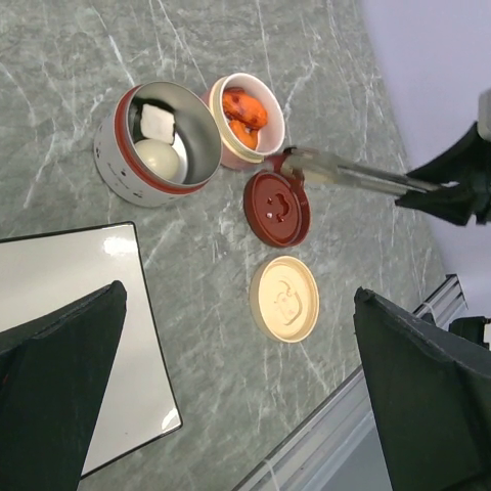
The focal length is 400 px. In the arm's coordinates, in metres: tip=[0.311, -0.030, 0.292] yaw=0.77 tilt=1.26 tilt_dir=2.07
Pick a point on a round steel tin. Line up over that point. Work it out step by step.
Round steel tin: at (113, 153)
Spot straight below the gripper: (46, 332)
Offset right in the image ≈ 0.022 m
Offset up in the image ≈ 0.164 m
Image right, in the arm's axes = (cos(yaw), sin(yaw)) = (cos(0.77), sin(0.77)) = (0.718, 0.696)
Image up, in the arm's axes = (-sin(yaw), cos(yaw)) = (-0.696, 0.718)
Move = offset right × image right + offset up × image up = 0.022 × (0.718, 0.696) + 0.164 × (-0.696, 0.718) = (-0.098, 0.133) m
New position = tip + move = (0.311, -0.030) + (-0.098, 0.133) = (0.213, 0.103) m
Length of the move = √((-0.098)² + 0.133²) = 0.165 m
Lined up to begin with (within 0.02 m)? 0.165 ≥ 0.02, so no
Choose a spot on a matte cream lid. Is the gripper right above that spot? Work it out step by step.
Matte cream lid: at (285, 299)
Spot straight below the gripper: (46, 332)
Offset right in the image ≈ 0.300 m
Offset up in the image ≈ 0.063 m
Image right, in the arm's axes = (cos(yaw), sin(yaw)) = (cos(0.77), sin(0.77)) = (0.718, 0.696)
Image up, in the arm's axes = (-sin(yaw), cos(yaw)) = (-0.696, 0.718)
Move = offset right × image right + offset up × image up = 0.300 × (0.718, 0.696) + 0.063 × (-0.696, 0.718) = (0.172, 0.254) m
New position = tip + move = (0.311, -0.030) + (0.172, 0.254) = (0.483, 0.224) m
Length of the move = √(0.172² + 0.254²) = 0.307 m
Lined up (within 0.02 m)? 0.307 ≥ 0.02, so no
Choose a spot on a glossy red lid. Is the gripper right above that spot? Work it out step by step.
Glossy red lid: at (276, 209)
Spot straight below the gripper: (46, 332)
Offset right in the image ≈ 0.277 m
Offset up in the image ≈ 0.190 m
Image right, in the arm's axes = (cos(yaw), sin(yaw)) = (cos(0.77), sin(0.77)) = (0.718, 0.696)
Image up, in the arm's axes = (-sin(yaw), cos(yaw)) = (-0.696, 0.718)
Move = offset right × image right + offset up × image up = 0.277 × (0.718, 0.696) + 0.190 × (-0.696, 0.718) = (0.067, 0.329) m
New position = tip + move = (0.311, -0.030) + (0.067, 0.329) = (0.378, 0.299) m
Length of the move = √(0.067² + 0.329²) = 0.336 m
Lined up (within 0.02 m)? 0.336 ≥ 0.02, so no
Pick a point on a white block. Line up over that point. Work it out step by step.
White block: at (157, 123)
Spot straight below the gripper: (46, 332)
Offset right in the image ≈ 0.067 m
Offset up in the image ≈ 0.222 m
Image right, in the arm's axes = (cos(yaw), sin(yaw)) = (cos(0.77), sin(0.77)) = (0.718, 0.696)
Image up, in the arm's axes = (-sin(yaw), cos(yaw)) = (-0.696, 0.718)
Move = offset right × image right + offset up × image up = 0.067 × (0.718, 0.696) + 0.222 × (-0.696, 0.718) = (-0.106, 0.206) m
New position = tip + move = (0.311, -0.030) + (-0.106, 0.206) = (0.205, 0.176) m
Length of the move = √((-0.106)² + 0.206²) = 0.232 m
Lined up to begin with (within 0.02 m)? 0.232 ≥ 0.02, so no
